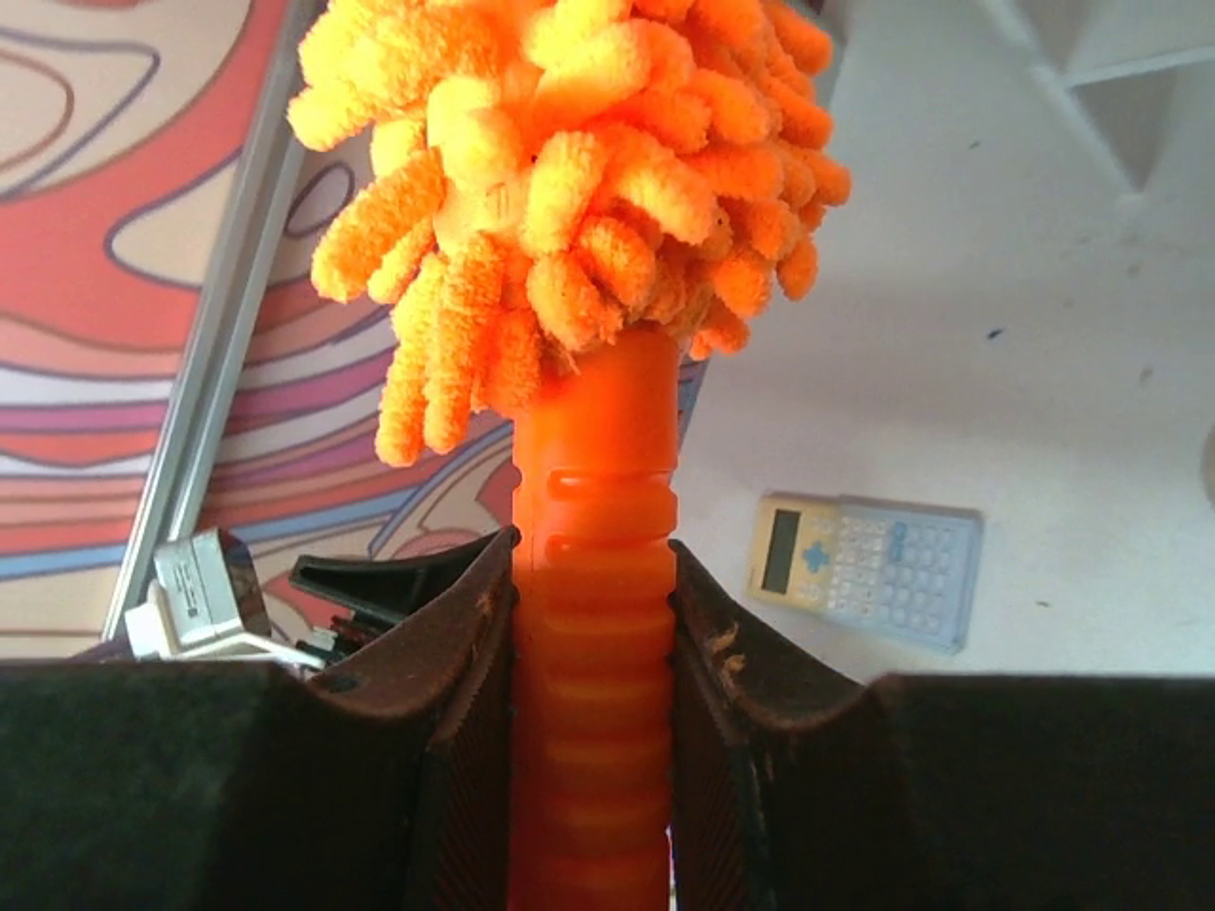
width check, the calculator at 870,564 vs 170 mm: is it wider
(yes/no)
no

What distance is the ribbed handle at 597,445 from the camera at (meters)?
0.103

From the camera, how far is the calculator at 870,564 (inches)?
19.1

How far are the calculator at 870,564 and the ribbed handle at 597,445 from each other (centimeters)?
42.3

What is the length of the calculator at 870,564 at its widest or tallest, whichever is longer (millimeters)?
159

